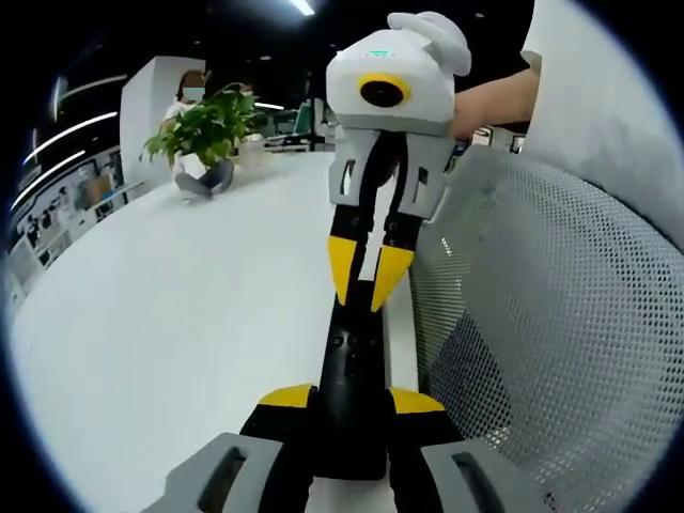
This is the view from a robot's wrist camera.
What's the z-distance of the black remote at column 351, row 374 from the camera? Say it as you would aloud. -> twelve centimetres
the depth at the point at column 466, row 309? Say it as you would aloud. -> sixteen centimetres
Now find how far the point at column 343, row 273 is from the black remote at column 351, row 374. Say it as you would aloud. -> seven centimetres
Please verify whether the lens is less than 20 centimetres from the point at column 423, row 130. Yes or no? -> yes
